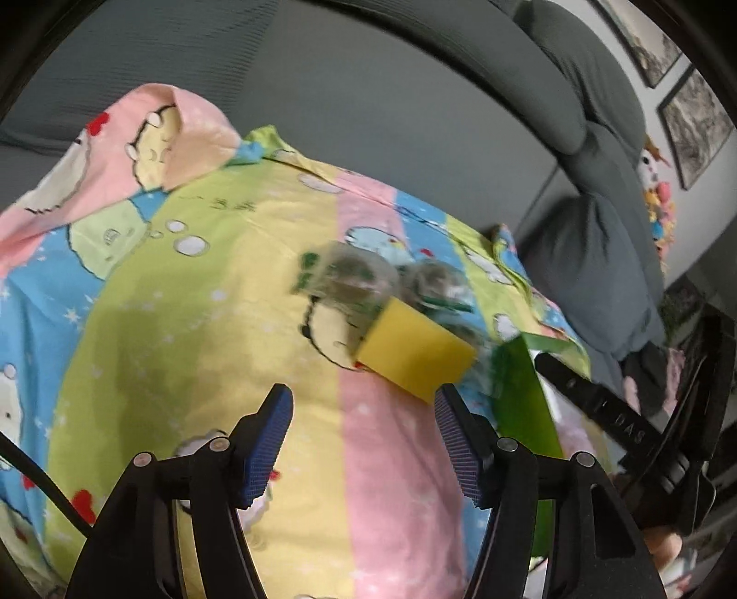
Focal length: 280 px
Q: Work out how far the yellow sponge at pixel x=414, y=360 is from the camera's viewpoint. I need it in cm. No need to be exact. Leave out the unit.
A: 24
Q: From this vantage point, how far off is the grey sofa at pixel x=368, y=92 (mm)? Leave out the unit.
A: 404
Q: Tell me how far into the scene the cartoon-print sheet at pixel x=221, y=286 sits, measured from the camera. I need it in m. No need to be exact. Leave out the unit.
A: 0.24
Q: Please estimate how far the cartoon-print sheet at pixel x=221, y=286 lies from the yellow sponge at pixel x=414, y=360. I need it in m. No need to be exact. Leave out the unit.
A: 0.19
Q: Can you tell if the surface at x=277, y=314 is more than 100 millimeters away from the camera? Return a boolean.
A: true
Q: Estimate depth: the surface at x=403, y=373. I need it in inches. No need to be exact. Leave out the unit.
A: 10
